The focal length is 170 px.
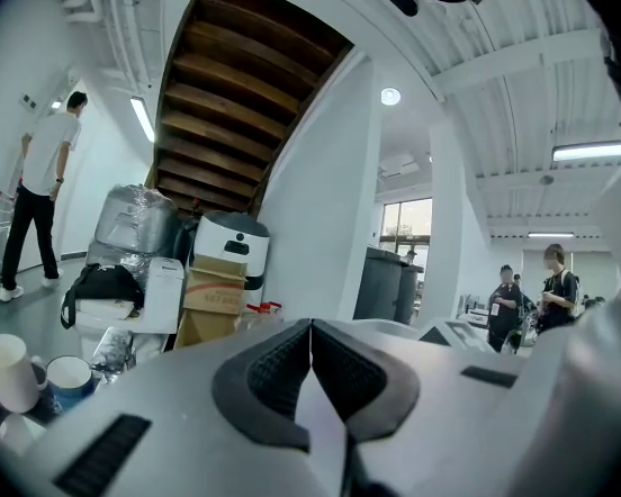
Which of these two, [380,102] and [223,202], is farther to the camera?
[223,202]

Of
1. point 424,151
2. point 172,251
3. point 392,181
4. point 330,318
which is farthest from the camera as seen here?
point 392,181

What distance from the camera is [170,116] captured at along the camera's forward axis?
1.014 m

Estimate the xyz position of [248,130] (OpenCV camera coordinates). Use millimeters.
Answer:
(-604, -1122, 1356)

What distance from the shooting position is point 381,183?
657.7cm

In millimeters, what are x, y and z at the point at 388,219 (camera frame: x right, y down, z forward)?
(3459, -1243, 7014)

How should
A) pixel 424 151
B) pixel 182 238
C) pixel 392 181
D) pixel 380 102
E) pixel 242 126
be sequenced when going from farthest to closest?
1. pixel 392 181
2. pixel 424 151
3. pixel 182 238
4. pixel 242 126
5. pixel 380 102

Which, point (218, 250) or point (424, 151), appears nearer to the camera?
point (218, 250)

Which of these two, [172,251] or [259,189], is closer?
[172,251]

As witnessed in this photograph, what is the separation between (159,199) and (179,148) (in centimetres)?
82.5

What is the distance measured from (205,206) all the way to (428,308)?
101.03 inches

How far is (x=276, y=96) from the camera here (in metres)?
1.092

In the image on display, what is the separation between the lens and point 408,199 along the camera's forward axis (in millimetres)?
6324

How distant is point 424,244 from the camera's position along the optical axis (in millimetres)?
5666

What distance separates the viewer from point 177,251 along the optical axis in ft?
4.769

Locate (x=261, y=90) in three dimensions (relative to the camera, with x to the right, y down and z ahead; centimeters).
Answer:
(-40.3, -128.0, 102.2)

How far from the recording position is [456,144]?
1.002 meters

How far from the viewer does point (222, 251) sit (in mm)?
1018

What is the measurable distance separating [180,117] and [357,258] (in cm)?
189.8

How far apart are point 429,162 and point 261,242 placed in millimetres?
6667

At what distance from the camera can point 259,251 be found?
118.6 cm

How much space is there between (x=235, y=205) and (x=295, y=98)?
1.434m

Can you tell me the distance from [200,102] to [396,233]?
7.268 meters
